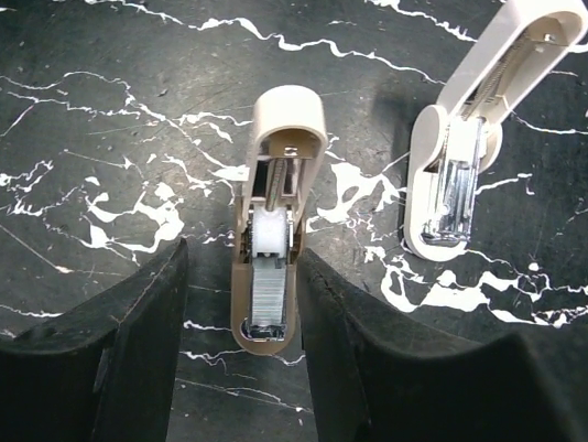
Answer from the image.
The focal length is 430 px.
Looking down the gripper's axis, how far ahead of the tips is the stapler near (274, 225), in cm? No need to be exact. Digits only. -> 2
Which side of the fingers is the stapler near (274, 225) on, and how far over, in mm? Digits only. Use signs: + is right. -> +13
